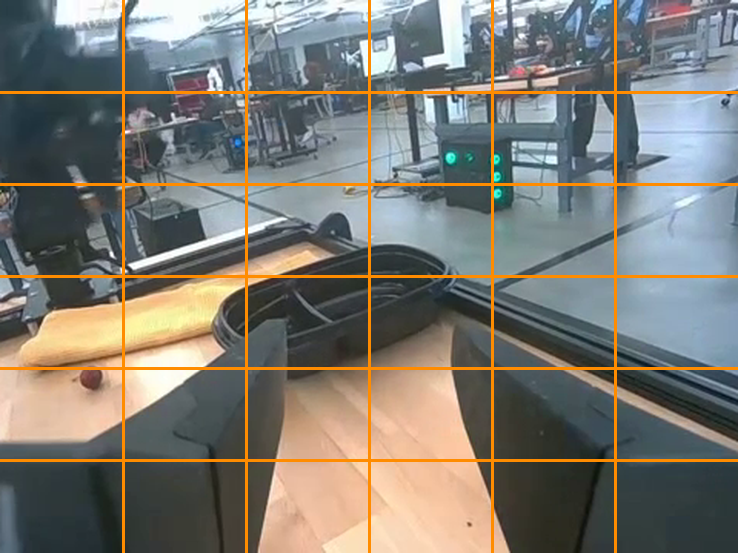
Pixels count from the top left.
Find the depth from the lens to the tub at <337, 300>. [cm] 54.1 cm
